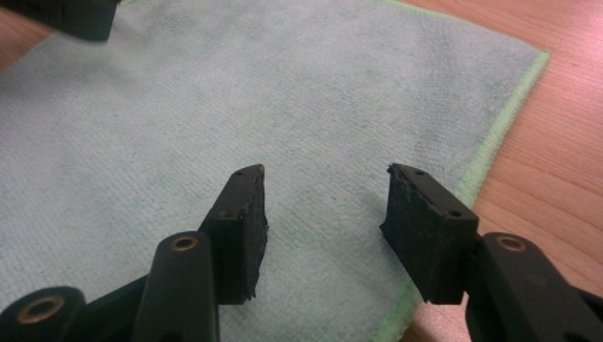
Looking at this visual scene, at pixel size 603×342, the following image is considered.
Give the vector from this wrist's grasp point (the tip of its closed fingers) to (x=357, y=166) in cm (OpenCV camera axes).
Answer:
(1.5, -1.1, 1.6)

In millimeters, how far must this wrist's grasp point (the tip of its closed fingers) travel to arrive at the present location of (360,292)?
35

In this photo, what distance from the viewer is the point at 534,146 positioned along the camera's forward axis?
0.410 ft

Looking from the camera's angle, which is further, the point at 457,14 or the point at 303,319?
the point at 457,14

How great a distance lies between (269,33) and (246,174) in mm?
127

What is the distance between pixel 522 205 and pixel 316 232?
7.6 cm

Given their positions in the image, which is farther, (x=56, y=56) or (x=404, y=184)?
(x=56, y=56)

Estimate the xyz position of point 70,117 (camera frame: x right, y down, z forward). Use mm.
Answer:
(-123, -29, 164)

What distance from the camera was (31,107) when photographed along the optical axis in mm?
172

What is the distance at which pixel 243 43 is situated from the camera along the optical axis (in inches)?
7.23

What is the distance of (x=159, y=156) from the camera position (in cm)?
14.2

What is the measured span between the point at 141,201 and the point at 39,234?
43mm

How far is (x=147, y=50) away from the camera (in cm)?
19.0

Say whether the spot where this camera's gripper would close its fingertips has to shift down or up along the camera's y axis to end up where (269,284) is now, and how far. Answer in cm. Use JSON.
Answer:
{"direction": "down", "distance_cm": 3.1}

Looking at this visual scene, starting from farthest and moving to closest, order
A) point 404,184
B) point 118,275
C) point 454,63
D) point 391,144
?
point 454,63
point 391,144
point 118,275
point 404,184

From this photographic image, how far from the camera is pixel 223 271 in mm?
73

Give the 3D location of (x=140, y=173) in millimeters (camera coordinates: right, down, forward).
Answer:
(-72, 1, 138)

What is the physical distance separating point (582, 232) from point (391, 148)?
7.0 centimetres

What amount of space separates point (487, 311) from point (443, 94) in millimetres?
109

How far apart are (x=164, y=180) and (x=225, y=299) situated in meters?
0.078

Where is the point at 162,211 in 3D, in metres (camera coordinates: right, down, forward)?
(-0.056, 0.016, 0.126)

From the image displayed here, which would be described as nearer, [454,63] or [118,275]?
[118,275]

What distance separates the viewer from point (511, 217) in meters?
0.110

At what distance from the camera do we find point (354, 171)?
0.417ft

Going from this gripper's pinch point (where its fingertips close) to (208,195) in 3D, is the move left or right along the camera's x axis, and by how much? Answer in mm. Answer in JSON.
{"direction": "left", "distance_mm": 47}

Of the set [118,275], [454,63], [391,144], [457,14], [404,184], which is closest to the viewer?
[404,184]

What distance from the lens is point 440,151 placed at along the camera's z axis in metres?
0.128
